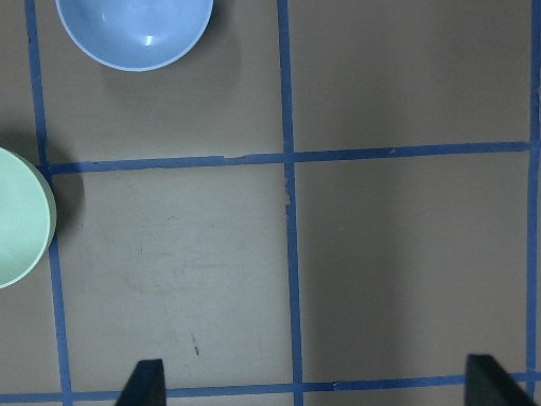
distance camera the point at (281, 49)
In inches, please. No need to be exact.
About 19 inches.
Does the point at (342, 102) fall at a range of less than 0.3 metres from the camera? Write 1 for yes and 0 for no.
0
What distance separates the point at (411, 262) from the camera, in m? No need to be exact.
Somewhere near 0.50 metres.
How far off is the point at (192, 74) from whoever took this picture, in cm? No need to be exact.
Roughly 47 centimetres.
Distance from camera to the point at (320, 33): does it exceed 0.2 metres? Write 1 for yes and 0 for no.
1
